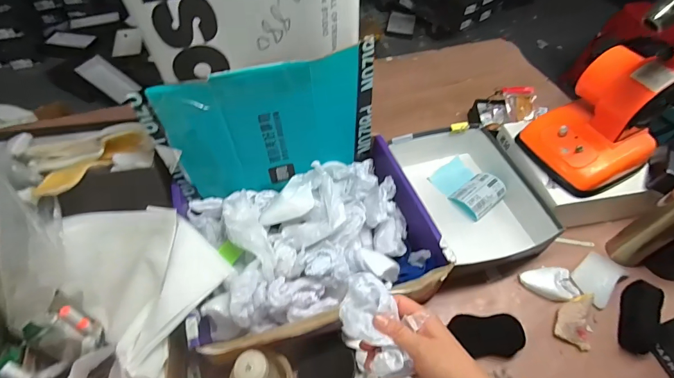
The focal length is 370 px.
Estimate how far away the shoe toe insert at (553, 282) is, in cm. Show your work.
Endpoints: (520, 284), (575, 284)
Real size ~ 10.3 cm
Size in pixels = 575 - 520 = 55 px
Distance from the camera = focal length * real size / size in pixels = 370 * 10.3 / 55 = 69.3 cm
